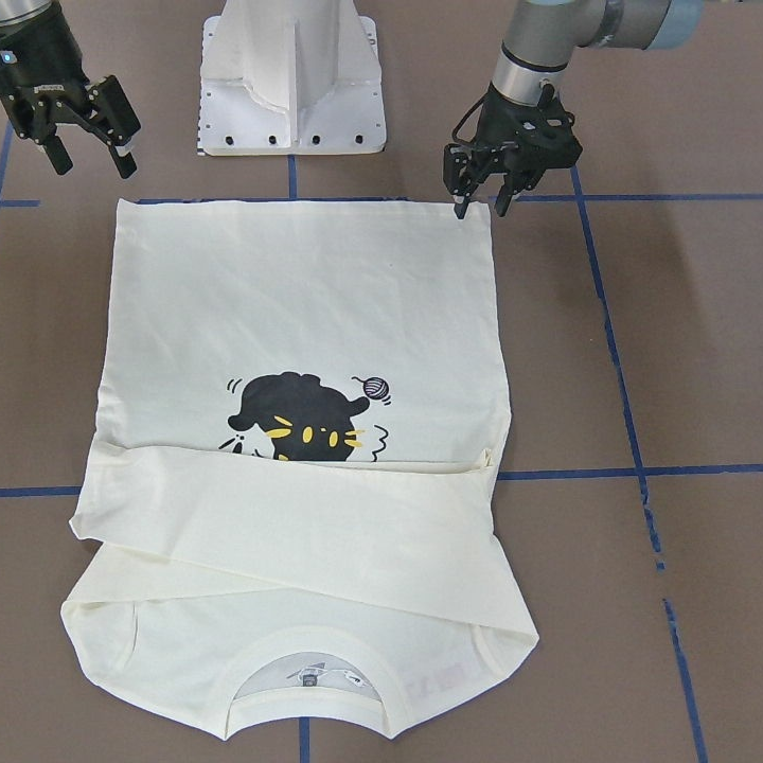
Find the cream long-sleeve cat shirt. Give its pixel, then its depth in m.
(293, 515), 0.812 m
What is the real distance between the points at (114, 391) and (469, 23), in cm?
80.0
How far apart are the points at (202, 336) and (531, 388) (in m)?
0.409
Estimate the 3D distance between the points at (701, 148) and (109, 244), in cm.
85.0
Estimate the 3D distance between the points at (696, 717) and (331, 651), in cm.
38.0
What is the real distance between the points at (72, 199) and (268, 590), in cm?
58.3
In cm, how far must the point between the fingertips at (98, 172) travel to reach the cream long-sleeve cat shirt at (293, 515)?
43.5
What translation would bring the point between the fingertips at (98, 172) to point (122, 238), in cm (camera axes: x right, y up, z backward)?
-1.8, -4.4, -14.5
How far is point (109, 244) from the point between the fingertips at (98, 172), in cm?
16.6
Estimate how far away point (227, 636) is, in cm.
75.8
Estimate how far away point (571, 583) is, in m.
0.803
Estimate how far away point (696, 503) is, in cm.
84.5
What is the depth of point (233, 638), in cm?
75.8
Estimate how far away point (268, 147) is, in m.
1.020
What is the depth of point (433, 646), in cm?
76.4
